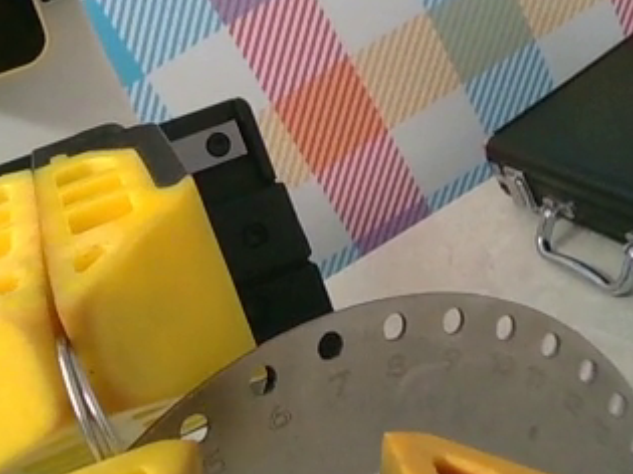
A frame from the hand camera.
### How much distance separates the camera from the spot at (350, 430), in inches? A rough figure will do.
approx. 5 in

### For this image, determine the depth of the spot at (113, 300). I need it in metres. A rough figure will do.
approx. 0.10 m

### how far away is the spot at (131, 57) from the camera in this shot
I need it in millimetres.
approx. 709 mm

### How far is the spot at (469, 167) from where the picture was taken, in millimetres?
approx. 834 mm

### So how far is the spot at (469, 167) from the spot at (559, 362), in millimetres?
approx. 714 mm

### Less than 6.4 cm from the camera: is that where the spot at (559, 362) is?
no

